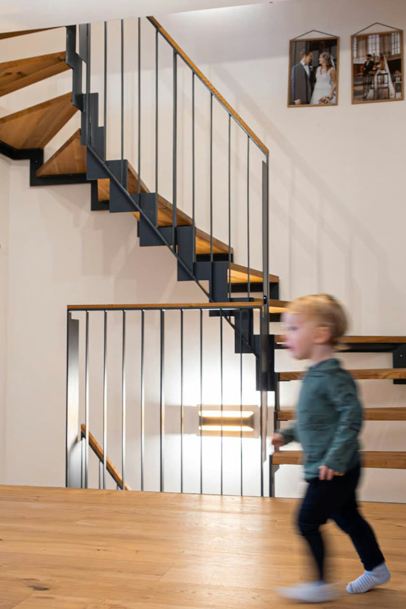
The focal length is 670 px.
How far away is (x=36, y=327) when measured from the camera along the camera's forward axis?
5412 millimetres

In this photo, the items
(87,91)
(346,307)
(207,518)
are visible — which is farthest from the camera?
(346,307)

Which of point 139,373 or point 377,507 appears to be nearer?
point 377,507

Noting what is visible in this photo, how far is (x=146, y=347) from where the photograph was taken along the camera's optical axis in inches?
206

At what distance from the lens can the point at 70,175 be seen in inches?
210

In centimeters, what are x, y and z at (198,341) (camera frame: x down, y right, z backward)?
(28, -3, -521)

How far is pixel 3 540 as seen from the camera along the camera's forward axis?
96.9 inches

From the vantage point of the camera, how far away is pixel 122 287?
17.4 feet

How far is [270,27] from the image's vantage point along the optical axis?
5203 mm

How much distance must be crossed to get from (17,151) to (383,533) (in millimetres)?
4183

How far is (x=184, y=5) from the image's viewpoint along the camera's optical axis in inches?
137

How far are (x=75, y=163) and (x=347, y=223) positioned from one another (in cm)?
212

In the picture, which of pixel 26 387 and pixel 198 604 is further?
pixel 26 387

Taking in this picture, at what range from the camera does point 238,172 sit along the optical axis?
5225 millimetres

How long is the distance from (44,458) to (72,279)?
1447 mm

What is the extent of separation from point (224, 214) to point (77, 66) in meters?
1.69

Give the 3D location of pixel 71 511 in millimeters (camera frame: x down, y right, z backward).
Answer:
(895, -571, -2894)

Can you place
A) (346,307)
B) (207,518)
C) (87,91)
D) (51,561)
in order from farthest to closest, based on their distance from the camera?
(346,307) > (87,91) > (207,518) > (51,561)

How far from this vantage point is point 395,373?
13.9 ft

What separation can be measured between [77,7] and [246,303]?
1769 mm

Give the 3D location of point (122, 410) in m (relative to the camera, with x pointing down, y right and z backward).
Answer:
(0.65, -0.50, -4.12)

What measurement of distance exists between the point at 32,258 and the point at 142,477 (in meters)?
2.51
